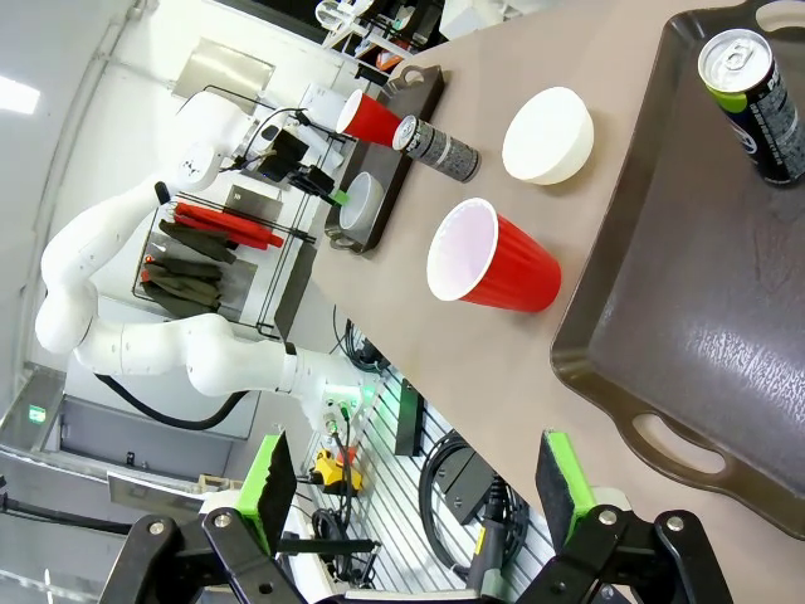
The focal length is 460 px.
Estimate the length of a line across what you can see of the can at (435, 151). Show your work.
True size ≈ 4.9 cm
Opposite edges: (429, 165), (445, 133)
Size in the image = √((445 − 429)² + (165 − 133)²) = 36 px
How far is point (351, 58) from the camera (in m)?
2.80
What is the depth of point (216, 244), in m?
3.83
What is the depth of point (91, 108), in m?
3.09
